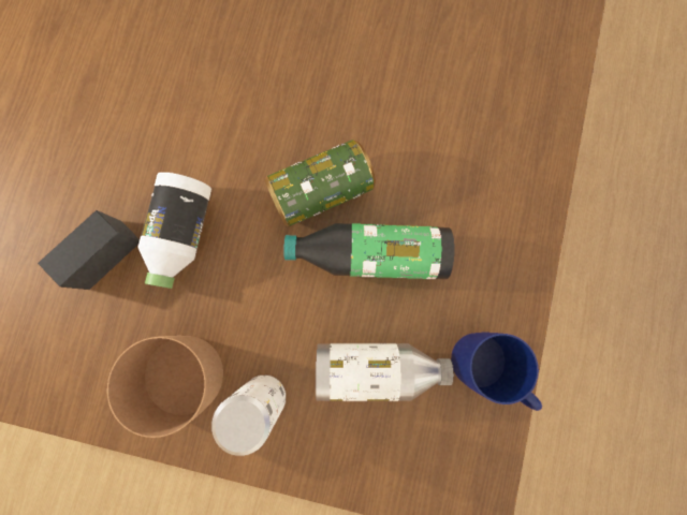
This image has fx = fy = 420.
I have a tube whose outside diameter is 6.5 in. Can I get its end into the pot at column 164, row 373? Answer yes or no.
No

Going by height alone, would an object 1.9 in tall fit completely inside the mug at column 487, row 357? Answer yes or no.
Yes

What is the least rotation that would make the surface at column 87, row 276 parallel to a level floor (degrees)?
90

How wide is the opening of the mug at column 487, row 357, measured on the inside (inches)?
2.7

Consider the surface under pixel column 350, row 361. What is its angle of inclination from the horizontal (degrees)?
29

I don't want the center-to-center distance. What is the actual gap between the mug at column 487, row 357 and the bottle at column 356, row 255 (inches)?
2.8

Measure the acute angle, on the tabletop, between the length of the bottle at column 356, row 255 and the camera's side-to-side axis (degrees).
2

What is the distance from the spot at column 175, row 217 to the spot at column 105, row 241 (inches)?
3.3

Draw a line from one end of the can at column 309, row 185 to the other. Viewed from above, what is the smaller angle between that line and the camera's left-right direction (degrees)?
25

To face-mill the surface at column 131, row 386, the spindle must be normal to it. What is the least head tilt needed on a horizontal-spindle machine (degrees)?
2

